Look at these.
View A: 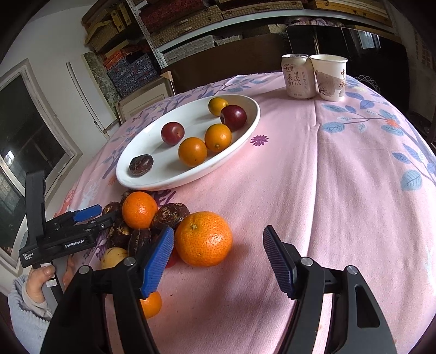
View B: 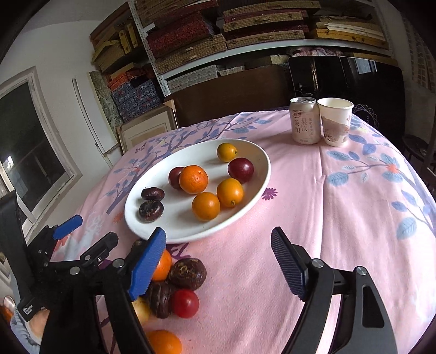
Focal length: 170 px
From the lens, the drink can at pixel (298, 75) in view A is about 9 inches away.
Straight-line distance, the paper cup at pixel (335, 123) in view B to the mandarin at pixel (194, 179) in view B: 10 inches.
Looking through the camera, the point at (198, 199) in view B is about 8 inches away.
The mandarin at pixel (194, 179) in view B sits 10 inches from the camera.
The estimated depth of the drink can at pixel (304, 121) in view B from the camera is 11 inches.
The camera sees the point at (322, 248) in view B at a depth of 6 inches.
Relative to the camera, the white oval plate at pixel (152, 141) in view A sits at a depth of 13 inches.
